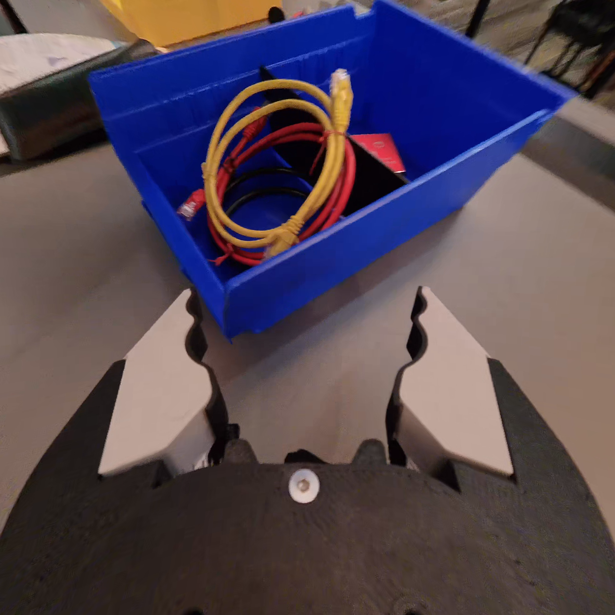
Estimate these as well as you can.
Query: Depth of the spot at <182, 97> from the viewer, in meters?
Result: 0.221
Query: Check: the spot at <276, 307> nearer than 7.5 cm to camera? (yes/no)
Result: No.
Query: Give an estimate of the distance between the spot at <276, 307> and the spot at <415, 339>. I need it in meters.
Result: 0.100
